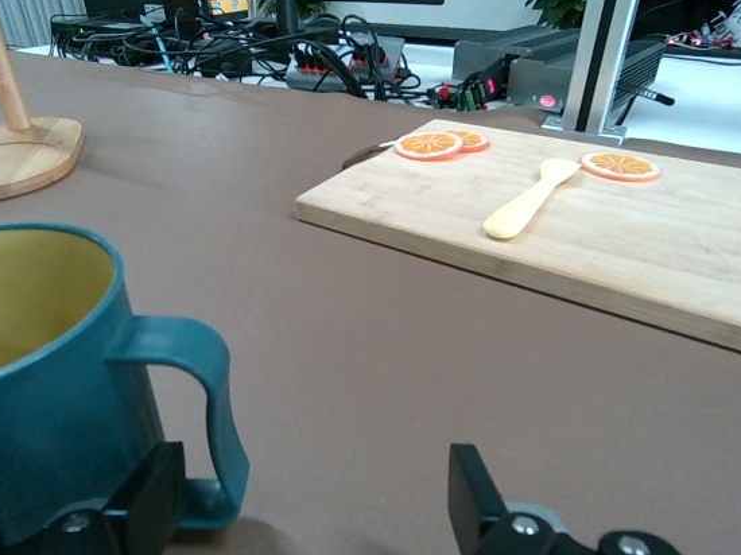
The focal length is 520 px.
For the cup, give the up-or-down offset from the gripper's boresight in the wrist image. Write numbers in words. Up four centimetres
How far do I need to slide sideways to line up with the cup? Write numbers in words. Left six centimetres
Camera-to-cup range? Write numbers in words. Twelve centimetres
